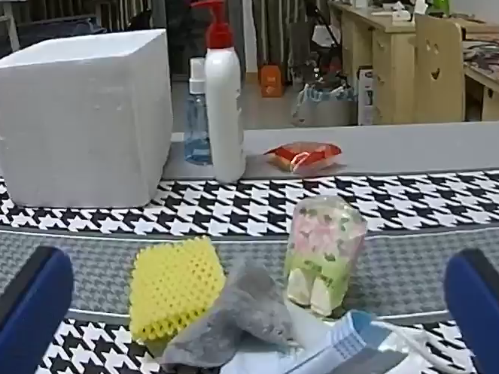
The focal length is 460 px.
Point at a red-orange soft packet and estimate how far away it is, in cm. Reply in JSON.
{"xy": [300, 159], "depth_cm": 50.9}
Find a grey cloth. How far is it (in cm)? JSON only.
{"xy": [250, 305], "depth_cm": 24.5}
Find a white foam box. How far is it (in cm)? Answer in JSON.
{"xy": [78, 111], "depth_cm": 42.3}
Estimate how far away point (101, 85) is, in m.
0.41
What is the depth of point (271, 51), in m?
3.90
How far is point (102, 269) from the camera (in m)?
0.35
